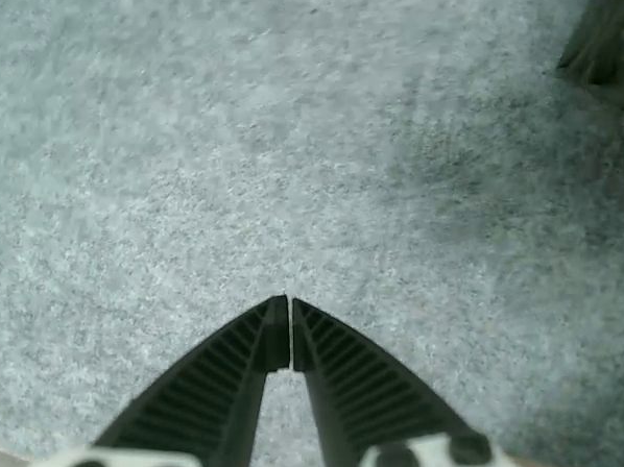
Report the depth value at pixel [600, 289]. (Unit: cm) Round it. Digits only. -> 19
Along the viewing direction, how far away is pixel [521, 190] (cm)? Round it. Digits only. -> 18
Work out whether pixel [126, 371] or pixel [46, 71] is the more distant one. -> pixel [126, 371]
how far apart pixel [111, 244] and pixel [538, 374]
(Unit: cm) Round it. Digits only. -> 19
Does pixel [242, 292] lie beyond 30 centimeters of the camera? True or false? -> False.
